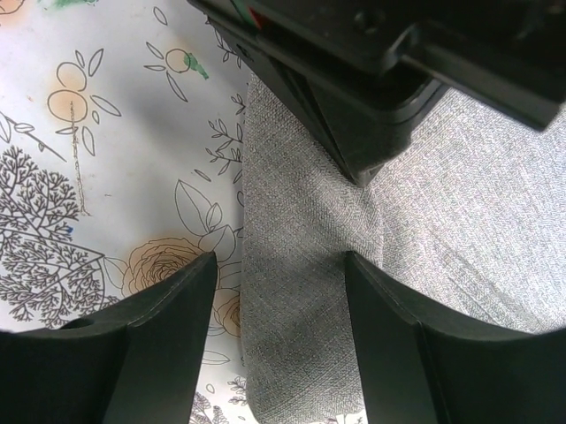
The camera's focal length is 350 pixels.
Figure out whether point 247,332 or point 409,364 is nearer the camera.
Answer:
point 409,364
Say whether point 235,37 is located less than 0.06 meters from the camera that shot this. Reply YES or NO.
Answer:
NO
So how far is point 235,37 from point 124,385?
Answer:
about 0.076 meters
